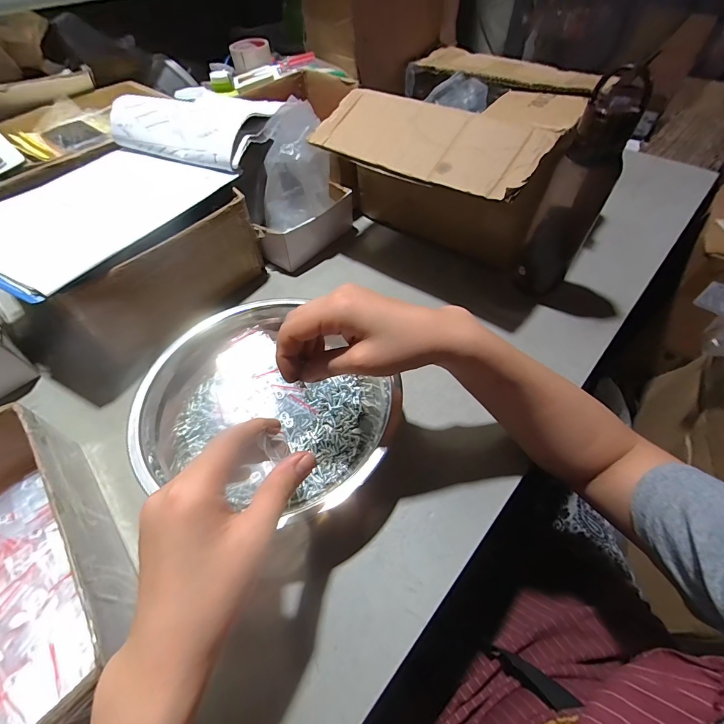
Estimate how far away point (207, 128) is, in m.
0.490
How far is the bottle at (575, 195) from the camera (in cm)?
43.5
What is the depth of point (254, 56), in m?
0.818
